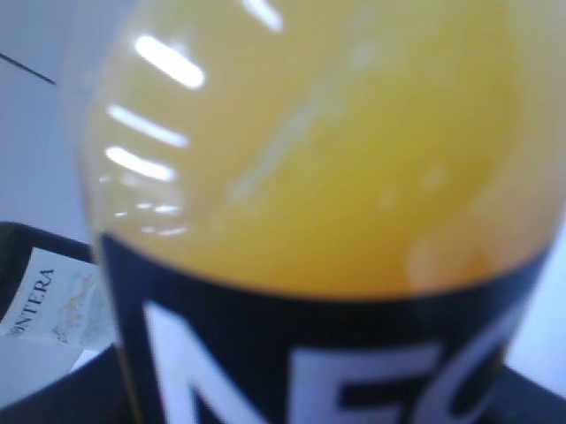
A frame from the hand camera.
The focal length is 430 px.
<question>What's the depth of the point at (11, 226) in this frame in inches?</question>
<answer>9.2</answer>
<question>Need depth of the point at (543, 339) from the camera. Answer in inches.</question>
<answer>6.7</answer>
<question>What's the z-distance of the point at (83, 336) from the camera in inches?</question>
<answer>9.6</answer>
<question>The point at (54, 319) and the point at (33, 375): which is further from the camera?</question>
<answer>point at (33, 375)</answer>
